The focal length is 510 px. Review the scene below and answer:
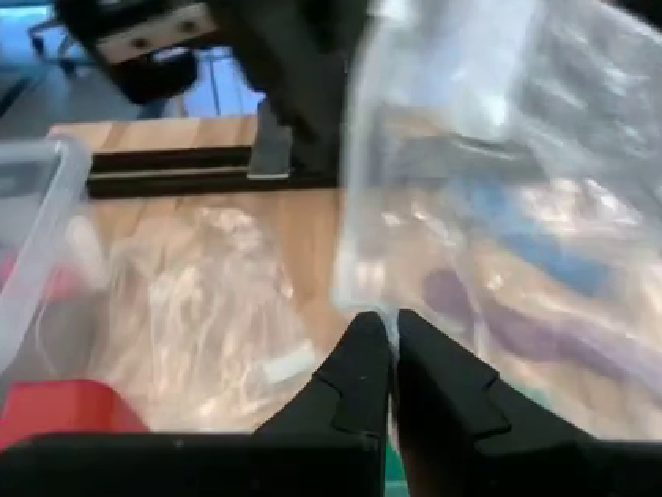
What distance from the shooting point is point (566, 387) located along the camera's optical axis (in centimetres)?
43.4

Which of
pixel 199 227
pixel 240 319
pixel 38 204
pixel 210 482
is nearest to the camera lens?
pixel 210 482

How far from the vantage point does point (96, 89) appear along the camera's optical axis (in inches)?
95.83

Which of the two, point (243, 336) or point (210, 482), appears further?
point (243, 336)

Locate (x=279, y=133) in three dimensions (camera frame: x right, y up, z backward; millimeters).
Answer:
(-69, 155, -688)

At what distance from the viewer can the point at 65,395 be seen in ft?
0.887

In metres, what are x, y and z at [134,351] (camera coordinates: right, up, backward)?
(-0.176, -0.092, -0.453)

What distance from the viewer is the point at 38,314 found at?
361 mm

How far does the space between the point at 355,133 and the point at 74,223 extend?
0.415 m

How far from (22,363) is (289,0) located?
31.0cm

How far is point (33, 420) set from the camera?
25.6 centimetres

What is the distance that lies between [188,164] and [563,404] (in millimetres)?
508

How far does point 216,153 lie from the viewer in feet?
2.193

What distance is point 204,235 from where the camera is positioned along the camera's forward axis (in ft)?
1.658

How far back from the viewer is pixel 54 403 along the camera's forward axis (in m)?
0.265

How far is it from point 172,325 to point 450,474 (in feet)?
1.388

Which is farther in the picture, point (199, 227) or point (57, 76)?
point (57, 76)

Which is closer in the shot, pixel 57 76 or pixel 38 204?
pixel 38 204

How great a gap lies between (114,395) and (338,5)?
242 mm

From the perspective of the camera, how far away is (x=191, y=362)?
442mm

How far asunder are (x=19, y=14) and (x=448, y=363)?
368.1 cm

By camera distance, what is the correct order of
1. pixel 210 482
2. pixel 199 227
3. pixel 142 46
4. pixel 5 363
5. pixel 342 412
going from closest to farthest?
pixel 210 482 < pixel 342 412 < pixel 142 46 < pixel 5 363 < pixel 199 227

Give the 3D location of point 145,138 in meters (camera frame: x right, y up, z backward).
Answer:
(-0.264, 0.157, -0.723)
